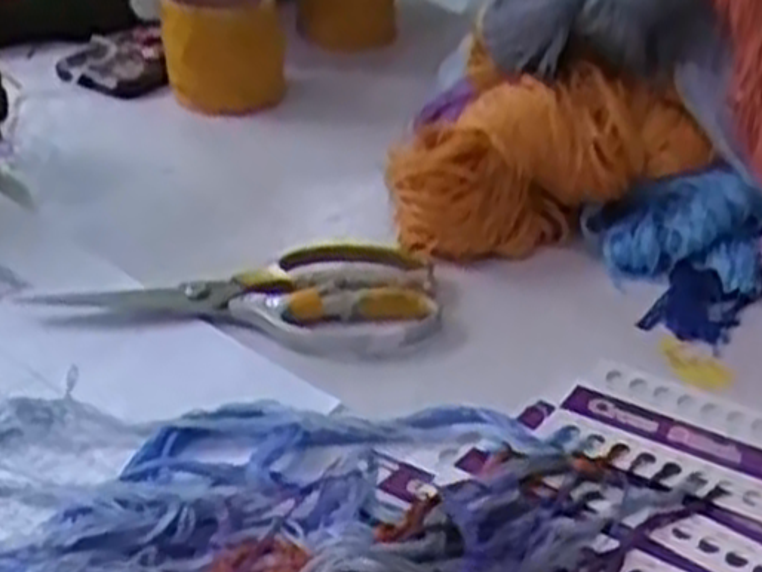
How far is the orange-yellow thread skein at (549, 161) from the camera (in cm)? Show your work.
Endpoints: (397, 241), (674, 98)
True size ~ 19.5 cm
Size in the image = sqrt((674 - 397)**2 + (241 - 98)**2) = 312 px
Focal length ~ 1160 px
Distance from the camera = focal length * true size / size in the image = 1160 * 19.5 / 312 = 72.5 cm
